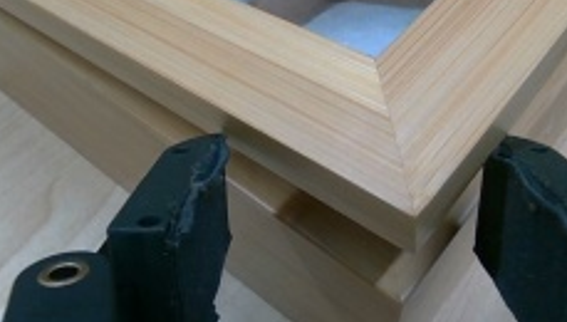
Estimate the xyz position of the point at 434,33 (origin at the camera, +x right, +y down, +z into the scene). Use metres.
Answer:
(0.027, -0.023, 0.096)

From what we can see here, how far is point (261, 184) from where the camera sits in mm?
103

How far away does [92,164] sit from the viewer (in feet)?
0.72

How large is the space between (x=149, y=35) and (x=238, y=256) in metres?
0.07

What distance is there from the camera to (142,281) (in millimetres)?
78

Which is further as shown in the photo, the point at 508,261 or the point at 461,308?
the point at 461,308

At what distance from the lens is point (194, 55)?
0.10m

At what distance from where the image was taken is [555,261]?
0.250ft

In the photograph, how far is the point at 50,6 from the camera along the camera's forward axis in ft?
0.38

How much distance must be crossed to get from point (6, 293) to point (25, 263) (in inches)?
0.47

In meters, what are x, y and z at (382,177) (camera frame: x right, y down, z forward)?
(0.015, 0.002, 0.080)

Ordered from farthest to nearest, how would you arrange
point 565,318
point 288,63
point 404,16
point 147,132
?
point 404,16 > point 147,132 > point 288,63 > point 565,318

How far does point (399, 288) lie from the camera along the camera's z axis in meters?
0.09

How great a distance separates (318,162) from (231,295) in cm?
10.9

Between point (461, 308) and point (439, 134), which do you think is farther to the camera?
point (461, 308)

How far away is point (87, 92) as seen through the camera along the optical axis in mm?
147

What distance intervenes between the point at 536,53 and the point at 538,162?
19mm

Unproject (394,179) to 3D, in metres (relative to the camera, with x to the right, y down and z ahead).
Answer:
(0.017, 0.003, 0.080)

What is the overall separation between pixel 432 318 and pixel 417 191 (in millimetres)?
92

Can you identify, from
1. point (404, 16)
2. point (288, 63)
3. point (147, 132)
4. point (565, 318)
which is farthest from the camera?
point (404, 16)

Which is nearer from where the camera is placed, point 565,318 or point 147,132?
point 565,318

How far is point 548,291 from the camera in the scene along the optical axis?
0.08 m

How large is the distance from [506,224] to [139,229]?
0.196ft
